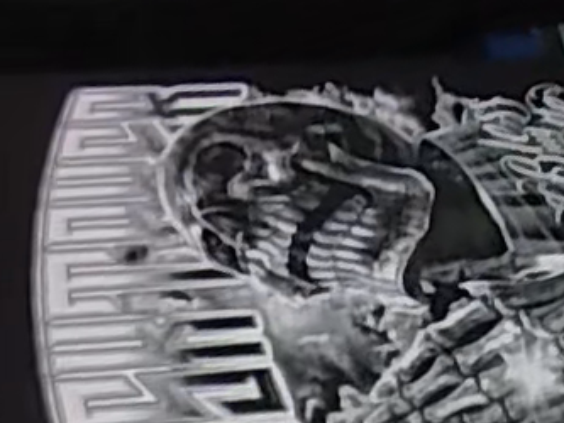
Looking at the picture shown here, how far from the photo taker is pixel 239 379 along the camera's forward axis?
610 mm

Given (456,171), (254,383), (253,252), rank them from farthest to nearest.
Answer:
(456,171), (253,252), (254,383)

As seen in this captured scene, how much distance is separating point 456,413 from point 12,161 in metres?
0.345

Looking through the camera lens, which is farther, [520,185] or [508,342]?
[520,185]

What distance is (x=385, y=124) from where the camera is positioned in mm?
769

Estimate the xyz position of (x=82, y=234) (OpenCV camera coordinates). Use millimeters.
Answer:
(-131, 15, 672)

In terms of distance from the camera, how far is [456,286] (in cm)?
67.4

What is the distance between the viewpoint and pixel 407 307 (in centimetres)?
66.0

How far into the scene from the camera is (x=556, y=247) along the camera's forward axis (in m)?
0.708

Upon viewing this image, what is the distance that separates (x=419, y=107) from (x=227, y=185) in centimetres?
17.0

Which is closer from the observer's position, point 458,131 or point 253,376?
point 253,376

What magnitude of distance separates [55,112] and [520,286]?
35.0cm

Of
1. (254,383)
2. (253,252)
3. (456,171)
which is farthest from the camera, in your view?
(456,171)

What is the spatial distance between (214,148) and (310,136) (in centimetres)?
7.1

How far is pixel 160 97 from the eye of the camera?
2.531 feet

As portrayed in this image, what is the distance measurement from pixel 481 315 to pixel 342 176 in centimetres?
13.9

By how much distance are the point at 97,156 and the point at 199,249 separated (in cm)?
11.0

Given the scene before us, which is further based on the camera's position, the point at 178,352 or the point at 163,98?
the point at 163,98

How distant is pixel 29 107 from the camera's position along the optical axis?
2.463 feet

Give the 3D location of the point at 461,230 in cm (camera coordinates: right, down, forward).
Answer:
(12.1, 1.3, 71.1)

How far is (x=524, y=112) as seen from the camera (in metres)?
0.794

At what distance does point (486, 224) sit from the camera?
28.35 inches

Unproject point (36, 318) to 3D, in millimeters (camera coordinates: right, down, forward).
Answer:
(-150, 66, 627)
